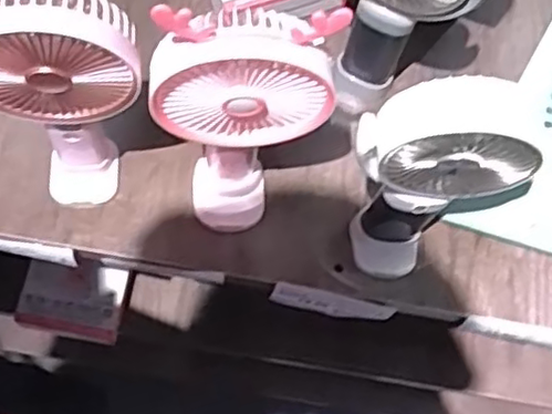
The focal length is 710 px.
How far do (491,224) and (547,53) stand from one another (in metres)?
0.156

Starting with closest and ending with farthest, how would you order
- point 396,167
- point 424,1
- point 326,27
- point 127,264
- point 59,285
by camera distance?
point 326,27 → point 396,167 → point 424,1 → point 127,264 → point 59,285

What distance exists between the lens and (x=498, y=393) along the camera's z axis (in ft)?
2.946

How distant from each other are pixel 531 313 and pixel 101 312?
1.602 feet

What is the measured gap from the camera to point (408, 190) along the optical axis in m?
0.457

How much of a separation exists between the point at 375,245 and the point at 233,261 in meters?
0.111

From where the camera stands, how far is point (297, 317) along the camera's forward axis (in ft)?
2.792

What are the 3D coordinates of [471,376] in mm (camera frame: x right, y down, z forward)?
(242, 210, 906)

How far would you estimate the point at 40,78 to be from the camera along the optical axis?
41.2cm

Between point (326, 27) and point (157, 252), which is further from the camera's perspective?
point (157, 252)

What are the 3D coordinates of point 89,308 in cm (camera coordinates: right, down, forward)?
(-22.2, 12.0, 83.2)

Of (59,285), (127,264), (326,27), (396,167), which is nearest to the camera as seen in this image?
(326,27)

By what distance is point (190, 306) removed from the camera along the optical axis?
879mm

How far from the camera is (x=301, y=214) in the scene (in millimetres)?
570

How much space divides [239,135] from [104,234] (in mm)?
143

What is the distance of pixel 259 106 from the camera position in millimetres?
432

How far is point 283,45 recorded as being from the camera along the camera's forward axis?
1.282 ft

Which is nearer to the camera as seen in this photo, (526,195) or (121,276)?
(526,195)

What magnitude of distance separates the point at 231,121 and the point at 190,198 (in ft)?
0.371

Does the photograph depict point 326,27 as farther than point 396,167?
No

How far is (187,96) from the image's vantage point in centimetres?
43.0

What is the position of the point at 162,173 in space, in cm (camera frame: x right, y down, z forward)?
(-9.3, -2.8, 57.1)

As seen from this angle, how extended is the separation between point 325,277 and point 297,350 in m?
0.335
